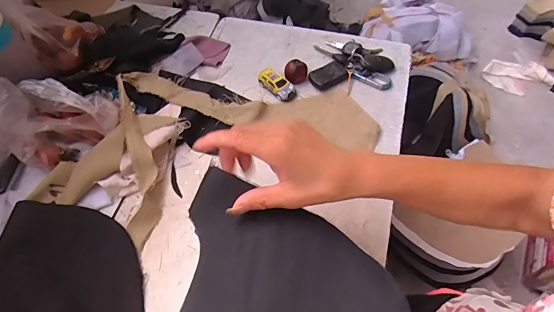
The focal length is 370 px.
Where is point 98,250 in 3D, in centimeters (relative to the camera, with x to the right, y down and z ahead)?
(-21.2, 11.2, 43.5)

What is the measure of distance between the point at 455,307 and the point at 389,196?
24.8cm

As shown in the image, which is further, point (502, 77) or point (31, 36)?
point (502, 77)

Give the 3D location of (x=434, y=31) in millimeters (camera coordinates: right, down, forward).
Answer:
(462, -365, 1074)

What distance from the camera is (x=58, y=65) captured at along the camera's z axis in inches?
21.77

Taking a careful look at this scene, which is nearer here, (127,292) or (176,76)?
(127,292)

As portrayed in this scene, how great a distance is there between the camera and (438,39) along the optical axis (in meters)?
1.086

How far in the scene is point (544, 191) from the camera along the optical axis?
0.336 m

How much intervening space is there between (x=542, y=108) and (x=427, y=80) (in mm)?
374

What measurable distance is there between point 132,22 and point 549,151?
3.452 feet

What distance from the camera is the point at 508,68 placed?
111.1 centimetres

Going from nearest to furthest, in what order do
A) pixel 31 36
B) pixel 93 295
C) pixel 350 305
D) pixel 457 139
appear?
pixel 350 305
pixel 93 295
pixel 31 36
pixel 457 139

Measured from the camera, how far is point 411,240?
71.3 cm

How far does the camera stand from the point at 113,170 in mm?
473

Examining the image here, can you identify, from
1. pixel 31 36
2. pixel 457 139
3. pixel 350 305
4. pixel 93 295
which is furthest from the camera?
pixel 457 139

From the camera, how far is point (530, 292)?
782mm

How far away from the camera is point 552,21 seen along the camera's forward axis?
43.07 inches

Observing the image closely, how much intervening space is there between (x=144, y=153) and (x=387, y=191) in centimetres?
31.1

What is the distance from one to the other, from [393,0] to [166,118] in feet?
3.215

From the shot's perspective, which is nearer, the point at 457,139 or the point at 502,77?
the point at 457,139

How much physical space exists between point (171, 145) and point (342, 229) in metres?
0.258

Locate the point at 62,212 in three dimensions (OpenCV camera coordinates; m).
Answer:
(-0.263, 0.069, 0.450)

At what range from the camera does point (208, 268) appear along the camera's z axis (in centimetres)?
31.1
